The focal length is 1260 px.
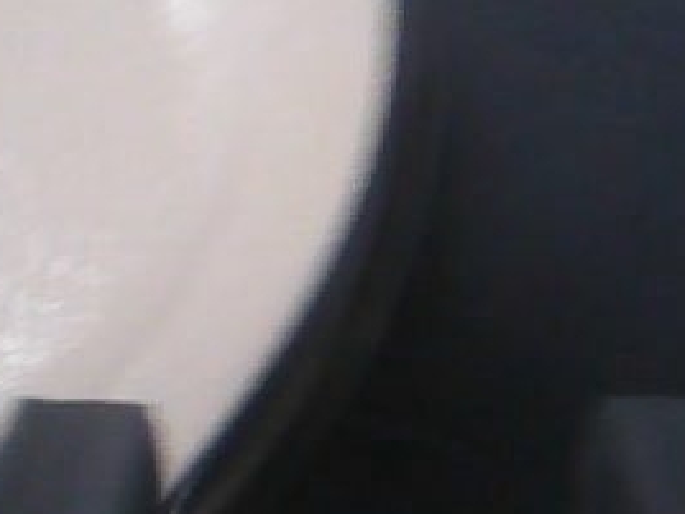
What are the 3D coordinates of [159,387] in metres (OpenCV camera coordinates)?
(-0.032, 0.022, 0.223)

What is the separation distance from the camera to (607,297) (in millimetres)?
269

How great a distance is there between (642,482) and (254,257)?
13.5 centimetres

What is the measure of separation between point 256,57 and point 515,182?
0.071 metres

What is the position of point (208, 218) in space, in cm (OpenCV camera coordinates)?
(-2.6, -0.7, 24.4)

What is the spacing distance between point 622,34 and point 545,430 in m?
0.098

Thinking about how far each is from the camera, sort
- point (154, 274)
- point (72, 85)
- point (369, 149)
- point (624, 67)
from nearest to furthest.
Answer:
point (369, 149) < point (154, 274) < point (72, 85) < point (624, 67)

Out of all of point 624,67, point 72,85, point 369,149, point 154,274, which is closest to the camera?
point 369,149

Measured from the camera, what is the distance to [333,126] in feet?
0.747

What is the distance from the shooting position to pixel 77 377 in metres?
0.238

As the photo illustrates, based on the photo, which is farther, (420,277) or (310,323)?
(420,277)

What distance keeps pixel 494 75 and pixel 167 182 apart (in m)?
0.090

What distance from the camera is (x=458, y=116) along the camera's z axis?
11.74 inches

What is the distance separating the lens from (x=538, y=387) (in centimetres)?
26.5

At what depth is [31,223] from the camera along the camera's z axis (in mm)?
260

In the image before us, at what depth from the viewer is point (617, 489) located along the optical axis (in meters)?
0.101

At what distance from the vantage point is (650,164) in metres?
0.279

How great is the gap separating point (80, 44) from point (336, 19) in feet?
0.221

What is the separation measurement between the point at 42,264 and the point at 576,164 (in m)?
0.118

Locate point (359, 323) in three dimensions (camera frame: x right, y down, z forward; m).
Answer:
(0.004, 0.015, 0.283)

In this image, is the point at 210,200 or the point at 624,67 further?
the point at 624,67

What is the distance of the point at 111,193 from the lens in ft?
0.846

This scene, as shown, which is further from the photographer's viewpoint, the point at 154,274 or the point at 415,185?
the point at 415,185
